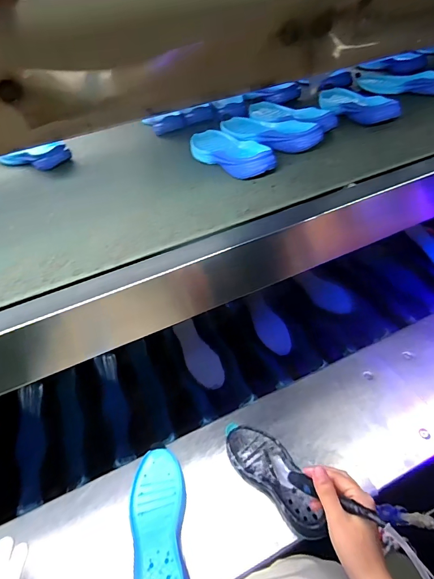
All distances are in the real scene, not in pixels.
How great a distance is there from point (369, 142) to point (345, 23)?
52.0 cm

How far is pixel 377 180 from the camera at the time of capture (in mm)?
585

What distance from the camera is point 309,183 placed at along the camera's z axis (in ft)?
1.94

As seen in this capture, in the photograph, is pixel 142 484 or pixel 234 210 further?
pixel 142 484

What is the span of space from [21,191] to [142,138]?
30.8 cm

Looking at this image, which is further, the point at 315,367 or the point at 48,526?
the point at 315,367

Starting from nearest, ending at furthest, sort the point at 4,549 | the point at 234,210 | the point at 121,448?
1. the point at 234,210
2. the point at 4,549
3. the point at 121,448

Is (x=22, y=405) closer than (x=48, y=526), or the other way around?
(x=48, y=526)

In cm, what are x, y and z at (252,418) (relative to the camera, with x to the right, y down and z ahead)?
(7.1, 25.6, 75.2)

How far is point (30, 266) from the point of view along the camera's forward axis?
0.52 metres

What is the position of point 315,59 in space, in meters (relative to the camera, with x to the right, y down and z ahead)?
(0.074, -0.175, 0.261)

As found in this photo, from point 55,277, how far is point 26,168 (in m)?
0.45

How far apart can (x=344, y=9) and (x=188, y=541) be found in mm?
748

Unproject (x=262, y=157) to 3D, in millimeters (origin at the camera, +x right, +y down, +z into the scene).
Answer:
(81, -237, 626)

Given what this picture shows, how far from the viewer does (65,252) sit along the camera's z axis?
0.54 meters

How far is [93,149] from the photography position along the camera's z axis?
32.70 inches

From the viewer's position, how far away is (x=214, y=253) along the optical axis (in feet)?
1.73

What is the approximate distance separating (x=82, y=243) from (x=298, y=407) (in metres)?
0.53

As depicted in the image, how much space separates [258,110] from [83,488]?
906 mm

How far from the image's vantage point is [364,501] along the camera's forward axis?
424mm

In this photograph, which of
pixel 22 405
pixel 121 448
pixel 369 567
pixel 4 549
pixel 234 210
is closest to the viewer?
pixel 369 567

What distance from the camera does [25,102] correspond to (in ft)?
0.68

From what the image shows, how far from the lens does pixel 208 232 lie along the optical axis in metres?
0.53
